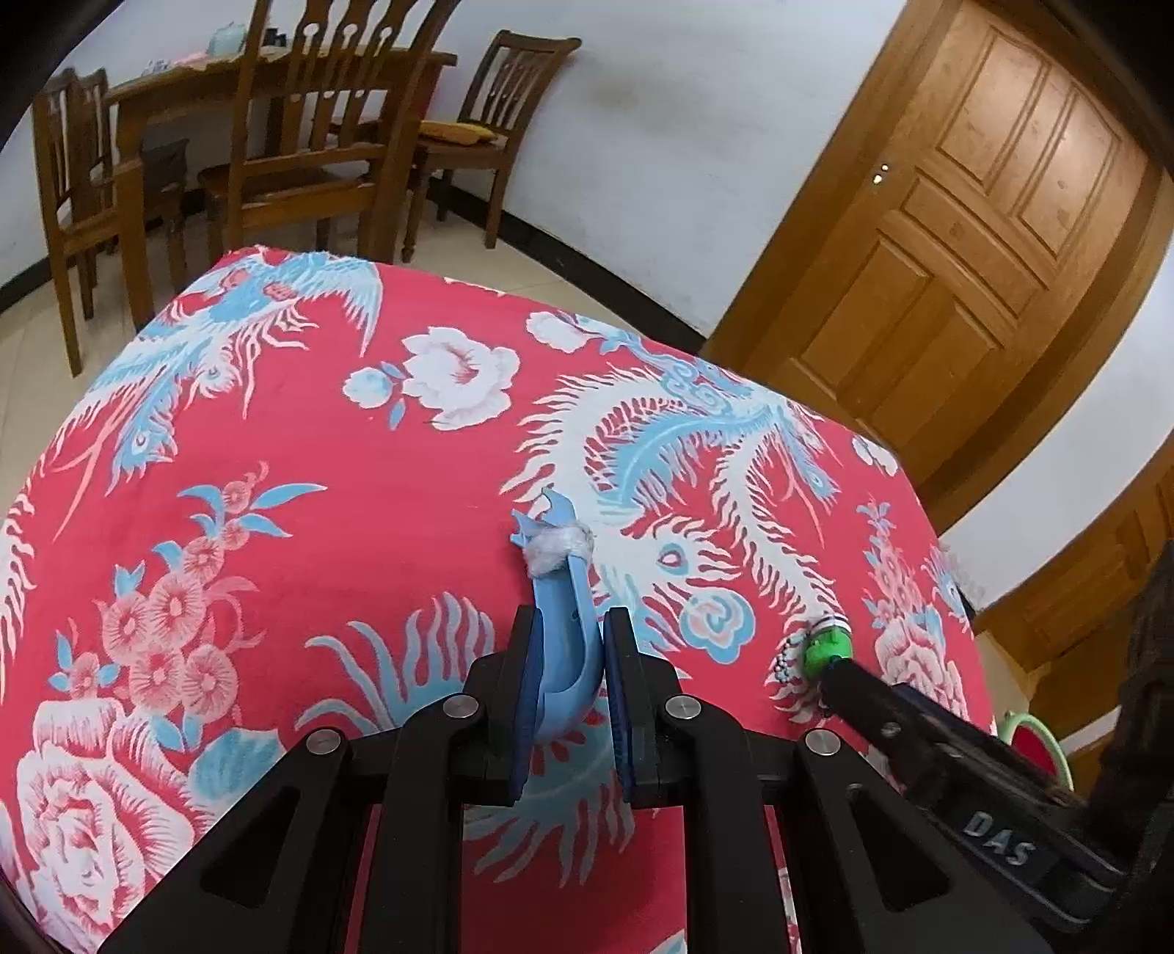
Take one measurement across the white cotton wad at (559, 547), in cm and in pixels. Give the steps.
True span ≈ 2.4 cm
Edge pixels: (524, 557), (593, 538)
Apparent span = √((593 − 524)² + (557 − 538)²) = 72 px
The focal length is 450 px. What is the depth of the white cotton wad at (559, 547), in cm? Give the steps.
Depth = focal length × true span ÷ apparent span = 450 × 2.4 ÷ 72 = 15.0 cm
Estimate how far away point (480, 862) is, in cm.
9.0
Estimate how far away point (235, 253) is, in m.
0.199
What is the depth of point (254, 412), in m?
0.147
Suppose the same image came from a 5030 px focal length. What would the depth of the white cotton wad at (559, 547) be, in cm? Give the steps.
Depth = focal length × true span ÷ apparent span = 5030 × 2.4 ÷ 72 = 167.7 cm
